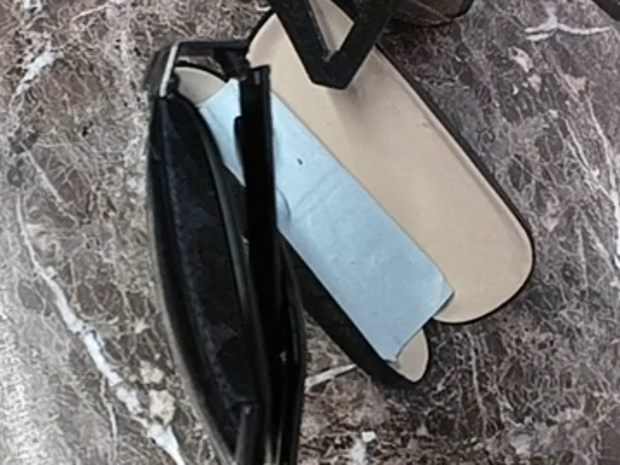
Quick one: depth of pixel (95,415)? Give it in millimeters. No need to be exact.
around 223 millimetres
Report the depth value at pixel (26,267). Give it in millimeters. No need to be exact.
around 233 millimetres
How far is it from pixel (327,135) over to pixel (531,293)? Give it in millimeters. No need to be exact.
around 123 millimetres
